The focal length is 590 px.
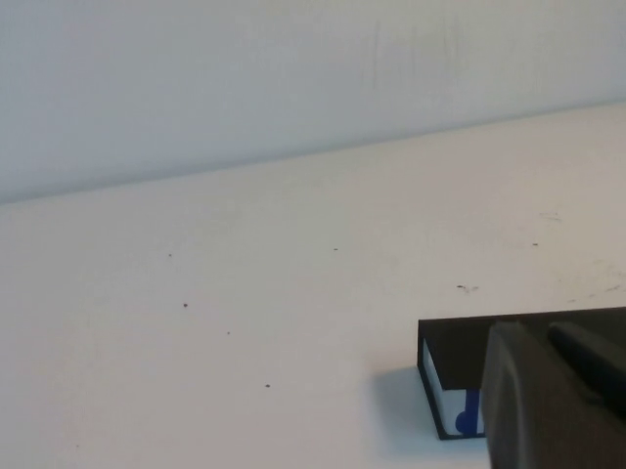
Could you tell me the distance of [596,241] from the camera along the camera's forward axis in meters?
0.449

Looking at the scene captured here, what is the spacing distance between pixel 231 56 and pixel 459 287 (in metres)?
0.351

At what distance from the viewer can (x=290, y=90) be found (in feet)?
2.096

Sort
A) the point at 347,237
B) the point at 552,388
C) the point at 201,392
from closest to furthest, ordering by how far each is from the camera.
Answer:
the point at 552,388
the point at 201,392
the point at 347,237

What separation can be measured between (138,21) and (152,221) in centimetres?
19.7

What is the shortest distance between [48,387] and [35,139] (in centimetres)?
33.6

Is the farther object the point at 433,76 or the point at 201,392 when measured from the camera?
the point at 433,76

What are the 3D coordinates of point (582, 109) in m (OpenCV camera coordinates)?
(0.319, -0.155, 0.696)

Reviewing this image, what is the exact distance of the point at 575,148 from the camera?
604 millimetres

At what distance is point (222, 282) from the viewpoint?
1.494ft

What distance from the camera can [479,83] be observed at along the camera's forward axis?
0.674m

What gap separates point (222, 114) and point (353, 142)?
152 mm

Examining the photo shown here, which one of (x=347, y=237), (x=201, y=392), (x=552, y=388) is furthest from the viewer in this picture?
(x=347, y=237)

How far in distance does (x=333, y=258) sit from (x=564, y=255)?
17.2cm

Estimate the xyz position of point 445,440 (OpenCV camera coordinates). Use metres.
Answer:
(0.070, 0.102, 0.307)

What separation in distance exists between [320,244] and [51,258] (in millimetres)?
242

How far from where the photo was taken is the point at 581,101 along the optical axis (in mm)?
706

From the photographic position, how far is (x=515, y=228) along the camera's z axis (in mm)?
479

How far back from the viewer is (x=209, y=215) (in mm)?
569

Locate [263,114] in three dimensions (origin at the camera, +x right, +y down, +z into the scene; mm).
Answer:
(-50, -140, 645)

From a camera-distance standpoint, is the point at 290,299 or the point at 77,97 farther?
the point at 77,97

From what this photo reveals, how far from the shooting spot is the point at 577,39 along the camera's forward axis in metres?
0.670

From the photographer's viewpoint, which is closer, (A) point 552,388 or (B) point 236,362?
(A) point 552,388
